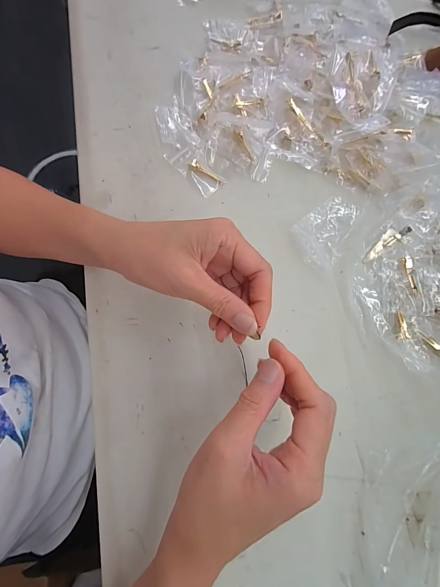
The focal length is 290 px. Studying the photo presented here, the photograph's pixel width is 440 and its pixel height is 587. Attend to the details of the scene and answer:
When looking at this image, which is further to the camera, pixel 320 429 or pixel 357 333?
pixel 357 333

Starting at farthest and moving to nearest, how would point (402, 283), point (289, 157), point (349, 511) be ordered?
1. point (289, 157)
2. point (402, 283)
3. point (349, 511)

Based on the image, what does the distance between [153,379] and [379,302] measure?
0.797ft

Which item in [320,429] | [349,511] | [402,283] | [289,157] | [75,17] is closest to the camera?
[320,429]

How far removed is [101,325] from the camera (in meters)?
0.282

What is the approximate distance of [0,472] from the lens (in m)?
0.219

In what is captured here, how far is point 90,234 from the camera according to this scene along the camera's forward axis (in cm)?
22.2

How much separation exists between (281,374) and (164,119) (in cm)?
31.3

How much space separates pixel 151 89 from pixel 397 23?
0.343 meters

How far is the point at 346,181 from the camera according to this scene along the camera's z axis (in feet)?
1.106

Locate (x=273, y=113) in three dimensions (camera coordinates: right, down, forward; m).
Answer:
(0.063, -0.210, 0.337)

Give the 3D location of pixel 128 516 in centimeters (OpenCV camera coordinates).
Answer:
(-7.8, 19.0, 24.4)

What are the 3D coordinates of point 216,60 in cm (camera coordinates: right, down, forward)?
(-0.5, -28.3, 34.9)

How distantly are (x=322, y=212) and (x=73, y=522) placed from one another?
1.583ft

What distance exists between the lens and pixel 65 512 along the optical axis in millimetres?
348

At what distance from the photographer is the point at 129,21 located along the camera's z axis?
1.234 ft

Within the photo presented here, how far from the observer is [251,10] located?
1.284 feet

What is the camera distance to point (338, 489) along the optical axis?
0.261 metres

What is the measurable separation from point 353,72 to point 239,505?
0.451 m

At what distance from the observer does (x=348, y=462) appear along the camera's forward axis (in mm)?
267

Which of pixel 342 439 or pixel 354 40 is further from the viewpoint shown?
pixel 354 40

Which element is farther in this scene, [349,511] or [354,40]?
[354,40]

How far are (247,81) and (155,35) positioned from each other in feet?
0.491
